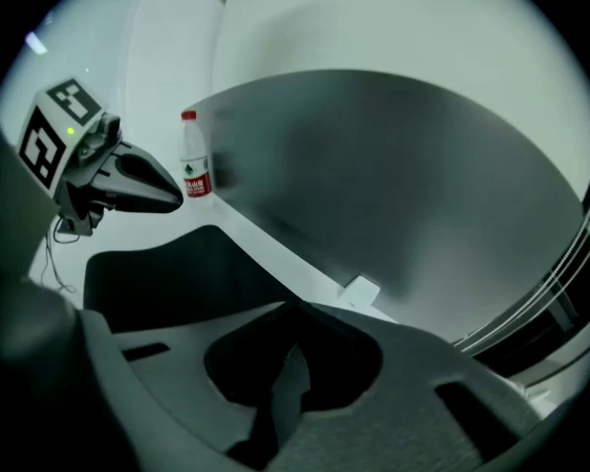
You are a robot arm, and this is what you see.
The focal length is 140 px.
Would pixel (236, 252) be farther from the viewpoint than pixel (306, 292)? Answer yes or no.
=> Yes
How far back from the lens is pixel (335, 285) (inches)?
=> Approximately 9 inches
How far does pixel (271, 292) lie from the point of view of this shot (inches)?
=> Approximately 8 inches
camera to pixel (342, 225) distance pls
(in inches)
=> Approximately 6 inches
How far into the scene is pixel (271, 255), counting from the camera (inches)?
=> Approximately 10 inches
